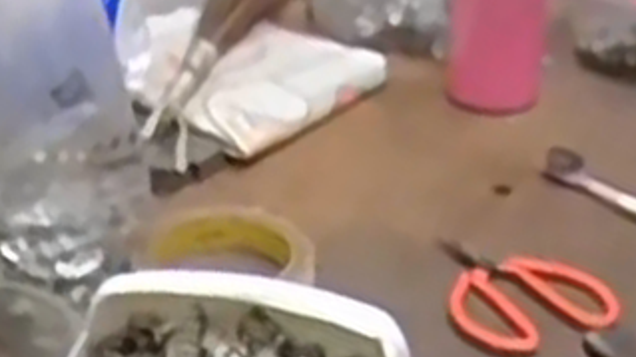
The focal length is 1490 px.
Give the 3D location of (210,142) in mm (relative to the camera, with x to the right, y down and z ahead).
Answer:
(-67, -22, 924)

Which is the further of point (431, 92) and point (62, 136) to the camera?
point (431, 92)

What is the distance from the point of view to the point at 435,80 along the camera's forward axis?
41.34 inches

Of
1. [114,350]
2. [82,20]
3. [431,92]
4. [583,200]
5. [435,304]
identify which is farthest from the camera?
[431,92]

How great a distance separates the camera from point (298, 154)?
0.904 metres

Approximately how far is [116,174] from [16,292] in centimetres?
9.8

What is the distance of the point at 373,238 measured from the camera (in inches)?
33.93

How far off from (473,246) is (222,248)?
14.2 cm

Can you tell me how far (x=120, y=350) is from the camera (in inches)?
26.31

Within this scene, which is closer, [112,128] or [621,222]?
[112,128]

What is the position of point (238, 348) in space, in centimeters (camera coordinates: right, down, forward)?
(-3.4, 7.2, 63.6)

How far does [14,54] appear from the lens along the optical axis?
0.737 m

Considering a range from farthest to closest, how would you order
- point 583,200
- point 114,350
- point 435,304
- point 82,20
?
point 583,200, point 435,304, point 82,20, point 114,350

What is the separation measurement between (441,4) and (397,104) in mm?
106

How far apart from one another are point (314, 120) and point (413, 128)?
8.1 cm

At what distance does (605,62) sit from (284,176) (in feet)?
0.955

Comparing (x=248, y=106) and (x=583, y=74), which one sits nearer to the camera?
(x=248, y=106)

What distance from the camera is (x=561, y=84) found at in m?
1.036

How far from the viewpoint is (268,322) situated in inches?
25.81

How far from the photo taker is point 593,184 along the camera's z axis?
0.894 metres

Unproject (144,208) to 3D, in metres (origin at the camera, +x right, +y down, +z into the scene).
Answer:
(-0.094, 0.016, 0.799)

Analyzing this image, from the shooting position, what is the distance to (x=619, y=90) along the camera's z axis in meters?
1.036

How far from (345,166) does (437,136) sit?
0.107m
